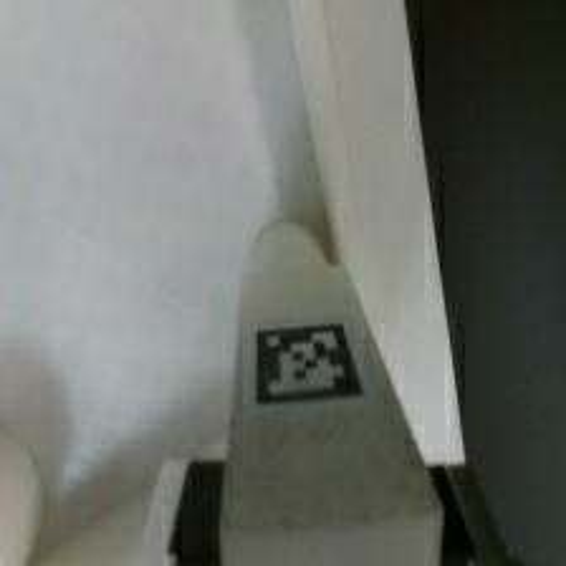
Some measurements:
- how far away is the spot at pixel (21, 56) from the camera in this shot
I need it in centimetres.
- Estimated at 12.5 centimetres.
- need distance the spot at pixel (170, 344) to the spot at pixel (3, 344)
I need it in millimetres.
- About 57 millimetres, straight-line.
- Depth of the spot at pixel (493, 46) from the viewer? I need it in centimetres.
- The spot at pixel (493, 46) sits about 14.1 centimetres away.
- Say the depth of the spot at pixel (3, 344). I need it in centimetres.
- About 14.0 centimetres from the camera.
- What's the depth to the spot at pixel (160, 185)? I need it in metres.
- It's 0.136 metres away.
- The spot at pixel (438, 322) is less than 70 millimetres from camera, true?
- no
